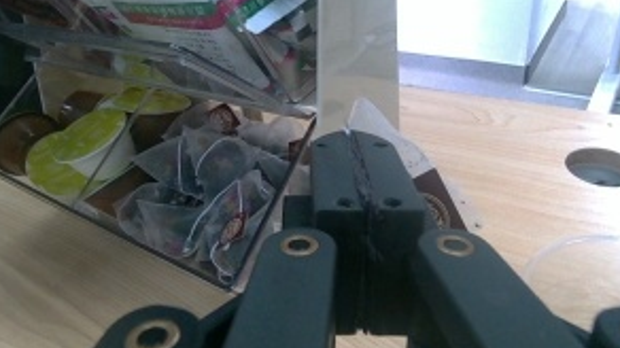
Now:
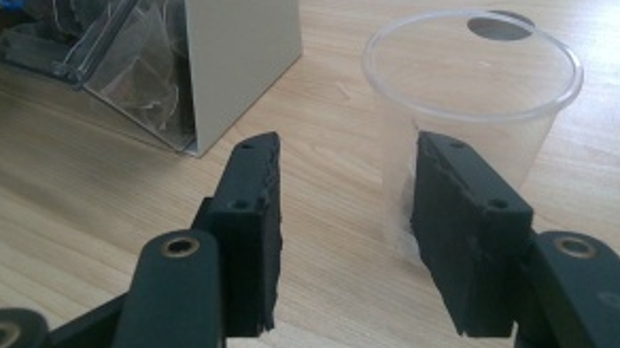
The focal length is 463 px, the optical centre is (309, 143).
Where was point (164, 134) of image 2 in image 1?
hidden
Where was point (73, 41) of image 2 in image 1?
[193, 204]
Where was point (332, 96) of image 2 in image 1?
hidden
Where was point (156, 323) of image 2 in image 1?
on the gripper
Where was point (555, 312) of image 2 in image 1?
on the gripper
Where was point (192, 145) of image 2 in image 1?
hidden
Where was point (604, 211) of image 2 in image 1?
out of view
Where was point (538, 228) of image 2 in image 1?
out of view
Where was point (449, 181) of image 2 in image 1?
on the gripper
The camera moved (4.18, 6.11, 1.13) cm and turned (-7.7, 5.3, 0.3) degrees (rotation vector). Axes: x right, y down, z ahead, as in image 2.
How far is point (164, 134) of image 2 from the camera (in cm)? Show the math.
In image 1: hidden, so can't triangulate
Depth: about 25.2 cm
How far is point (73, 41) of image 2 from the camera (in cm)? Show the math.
In image 1: (193, 204)
Lens distortion: small
Corrected for the turn = (193, 204) rotated by (7.7, -5.3, -0.3) degrees = (148, 143)
Parallax in y = 143 - 41 = 102 px
Pixels from centre = 143 - 143 = 0 px
Depth = (focal length * move down - pixels from centre * move ahead) / parallax = (463 * 6.11 - 0 * 1.13) / 102 = (2828.93 - 0) / 102 = 2828.93 / 102 = 27.7 cm
